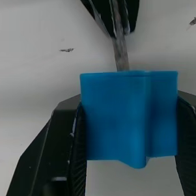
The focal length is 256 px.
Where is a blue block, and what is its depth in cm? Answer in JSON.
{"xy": [129, 116], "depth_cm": 7.9}
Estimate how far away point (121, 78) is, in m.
0.079
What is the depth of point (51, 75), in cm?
10.9
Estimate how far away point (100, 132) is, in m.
0.082
